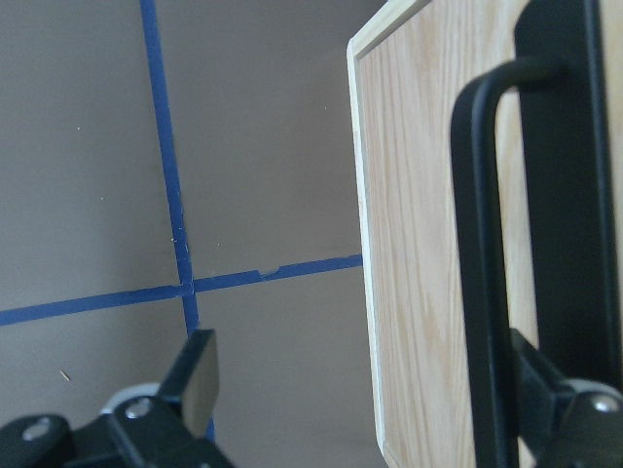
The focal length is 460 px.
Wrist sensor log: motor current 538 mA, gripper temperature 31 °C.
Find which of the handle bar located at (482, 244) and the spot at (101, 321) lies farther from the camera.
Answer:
the spot at (101, 321)
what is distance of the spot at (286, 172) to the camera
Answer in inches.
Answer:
13.5in
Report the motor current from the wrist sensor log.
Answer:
538 mA
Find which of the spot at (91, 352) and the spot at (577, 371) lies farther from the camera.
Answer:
the spot at (91, 352)
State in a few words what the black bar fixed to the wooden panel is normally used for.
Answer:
Gripping to pull or open
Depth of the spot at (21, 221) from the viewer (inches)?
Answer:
12.0in
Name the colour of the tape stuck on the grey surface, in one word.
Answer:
Blue
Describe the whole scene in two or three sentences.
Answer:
A light wooden panel with a pale edge and a black handle is on the right, with a gripper finger by the handle. To the left is a plain grey surface crossed by strips of blue tape. Dark gripper parts show along the bottom of the view.
